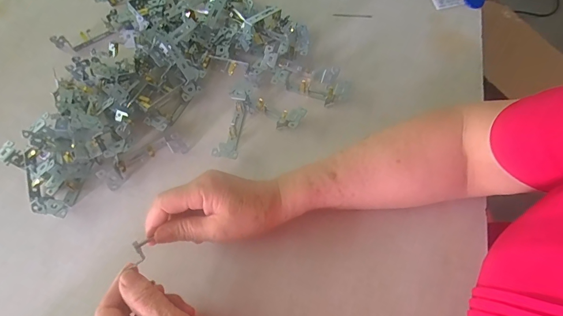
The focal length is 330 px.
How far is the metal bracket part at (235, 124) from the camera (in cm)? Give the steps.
Opposite edges: (247, 86), (224, 157)
True span ≈ 9.7 cm
Span in pixels = sqrt((247 - 224)^2 + (157 - 86)^2) = 75 px
Distance from the camera = focal length * true span / span in pixels = 330 * 9.7 / 75 = 42.7 cm
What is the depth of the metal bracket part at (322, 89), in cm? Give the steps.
Opposite edges: (291, 69), (349, 94)
True span ≈ 8.8 cm
Span in pixels = sqrt((349 - 291)^2 + (94 - 69)^2) = 63 px
Distance from the camera = focal length * true span / span in pixels = 330 * 8.8 / 63 = 46.1 cm
